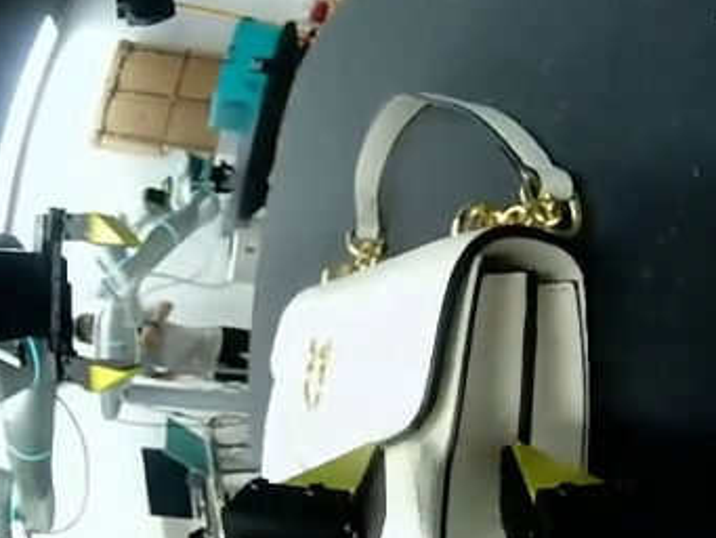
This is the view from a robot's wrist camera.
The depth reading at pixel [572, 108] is 0.14 meters.
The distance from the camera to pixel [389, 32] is 0.34 meters.
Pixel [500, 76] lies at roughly 0.18 meters from the camera.
